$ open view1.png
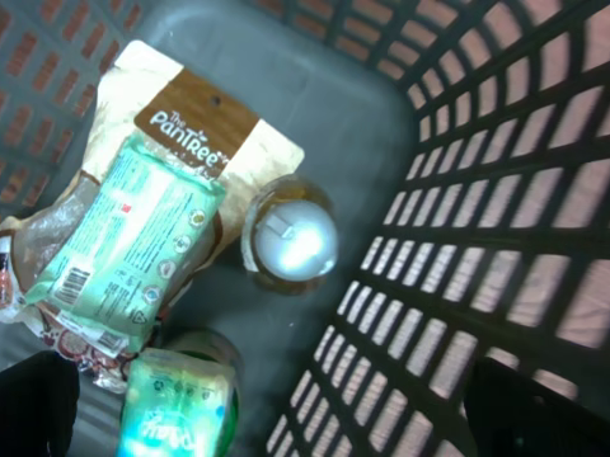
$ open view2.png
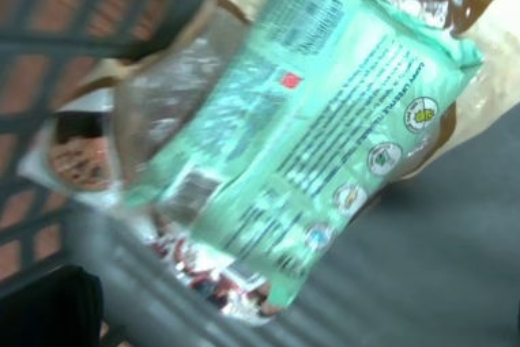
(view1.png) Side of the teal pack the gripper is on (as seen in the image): right
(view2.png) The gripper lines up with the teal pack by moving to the right.
